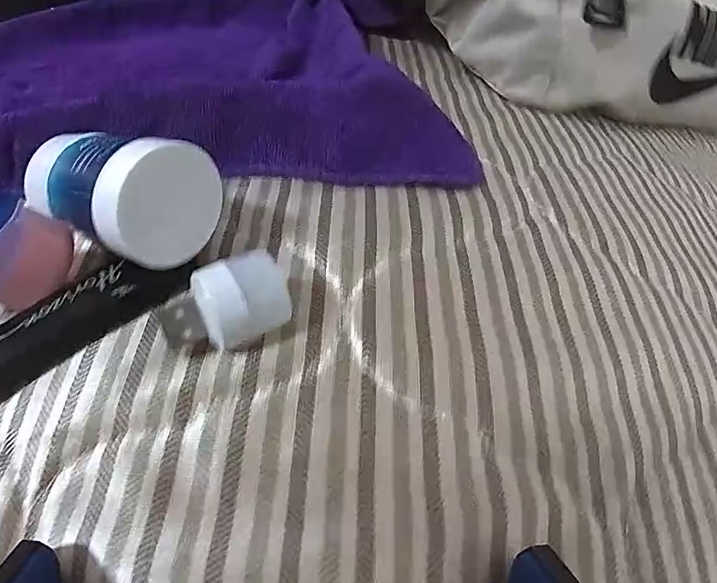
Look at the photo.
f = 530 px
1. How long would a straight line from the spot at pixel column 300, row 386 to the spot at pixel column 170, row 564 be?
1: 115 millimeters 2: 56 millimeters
2: 56 millimeters
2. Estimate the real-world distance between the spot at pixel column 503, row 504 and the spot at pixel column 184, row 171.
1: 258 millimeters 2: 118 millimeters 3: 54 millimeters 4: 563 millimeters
2: 118 millimeters
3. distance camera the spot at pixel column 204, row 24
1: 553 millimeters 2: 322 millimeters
2: 322 millimeters
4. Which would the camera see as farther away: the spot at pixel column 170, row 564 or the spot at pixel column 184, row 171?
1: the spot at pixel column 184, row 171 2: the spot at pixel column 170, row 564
1: the spot at pixel column 184, row 171
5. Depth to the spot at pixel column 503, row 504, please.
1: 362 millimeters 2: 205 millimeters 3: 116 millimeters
3: 116 millimeters
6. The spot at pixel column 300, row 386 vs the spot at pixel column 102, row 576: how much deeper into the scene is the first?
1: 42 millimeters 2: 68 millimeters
1: 42 millimeters
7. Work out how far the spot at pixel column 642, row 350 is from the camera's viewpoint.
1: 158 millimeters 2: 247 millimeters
1: 158 millimeters
